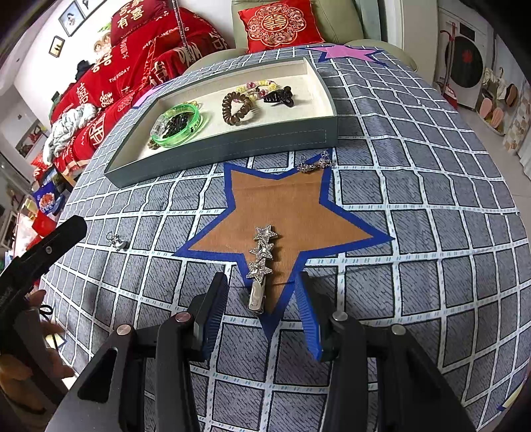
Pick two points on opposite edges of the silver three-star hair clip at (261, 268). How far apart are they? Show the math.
True size: about 1.7 cm
Edges: (248, 267), (272, 270)
Size in pixels = sqrt((272 - 248)^2 + (270 - 267)^2) = 24 px
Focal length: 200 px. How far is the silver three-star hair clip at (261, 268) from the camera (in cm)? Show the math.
Distance = focal length * true size / size in pixels = 200 * 1.7 / 24 = 14.2 cm
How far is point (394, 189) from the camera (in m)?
0.138
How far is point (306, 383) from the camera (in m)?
0.095
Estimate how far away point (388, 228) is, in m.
0.127
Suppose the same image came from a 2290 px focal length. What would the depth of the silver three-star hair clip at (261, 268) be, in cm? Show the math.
Distance = focal length * true size / size in pixels = 2290 * 1.7 / 24 = 162.2 cm
